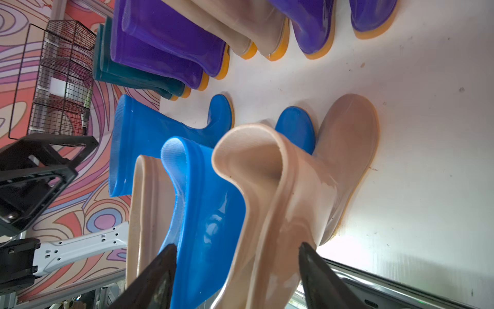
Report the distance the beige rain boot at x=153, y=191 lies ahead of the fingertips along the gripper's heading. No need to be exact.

11 cm

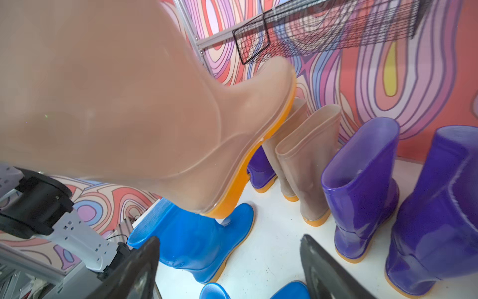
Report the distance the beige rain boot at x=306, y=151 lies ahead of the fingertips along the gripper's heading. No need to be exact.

24 cm

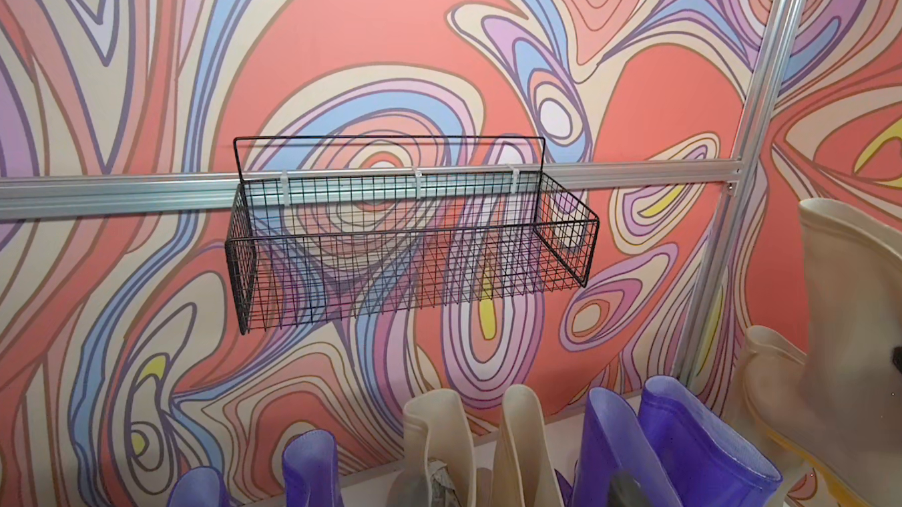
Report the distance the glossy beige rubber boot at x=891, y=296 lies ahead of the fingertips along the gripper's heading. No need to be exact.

25 cm

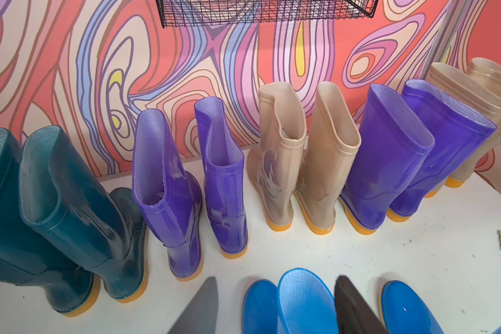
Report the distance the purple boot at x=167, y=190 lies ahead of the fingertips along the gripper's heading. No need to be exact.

17 cm

